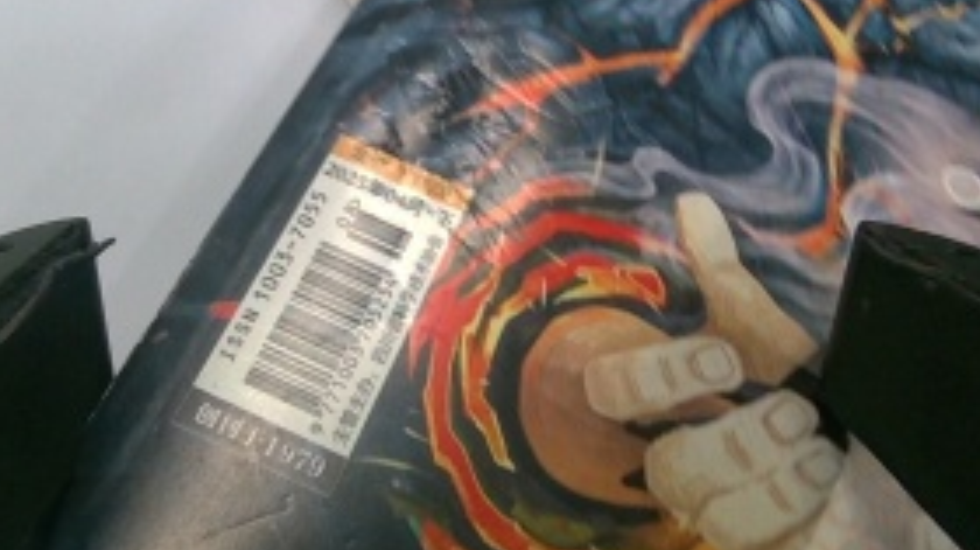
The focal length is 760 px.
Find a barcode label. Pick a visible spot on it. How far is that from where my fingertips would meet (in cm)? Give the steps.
Where the fingertips would meet: at (452, 228), depth: about 10.8 cm
Barcode label: at (309, 345), depth: about 8.7 cm
Forward = object depth - fingertip depth = 8.7 - 10.8 = -2.1 cm
Right of the fingertips: about -1.7 cm
Down from the fingertips: about 1.4 cm
Distance = sqrt(forward^2 + right^2 + down^2) = sqrt((-2.1)^2 + (-1.7)^2 + 1.4^2) = 3.0 cm
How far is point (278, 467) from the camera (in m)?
0.076
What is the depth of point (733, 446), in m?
0.091
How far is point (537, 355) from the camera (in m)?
0.093
